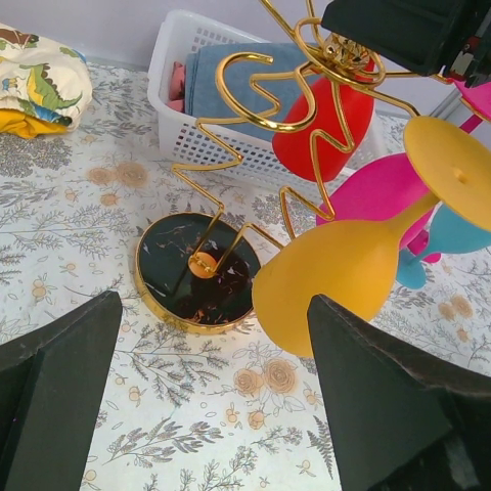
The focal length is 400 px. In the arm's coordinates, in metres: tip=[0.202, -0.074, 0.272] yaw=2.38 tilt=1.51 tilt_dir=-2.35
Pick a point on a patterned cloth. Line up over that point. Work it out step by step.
Patterned cloth: pixel (13, 229)
Where the gripper would land: (115, 437)
Error right in the image ≈ -0.138 m
Error up in the image ≈ 0.197 m
Image right, in the arm's axes = (cos(yaw), sin(yaw)) = (cos(2.38), sin(2.38)) = (-0.724, 0.690)
Image up, in the arm's axes = (-sin(yaw), cos(yaw)) = (-0.690, -0.724)
Move = error right × image right + error up × image up = -0.138 × (-0.724, 0.690) + 0.197 × (-0.690, -0.724) = (-0.036, -0.238) m
Goal = tip + move = (0.202, -0.074) + (-0.036, -0.238) = (0.166, -0.312) m
Distance to move = √((-0.036)² + (-0.238)²) = 0.241 m
Already lined up (within 0.02 m)? 0.241 ≥ 0.02, so no
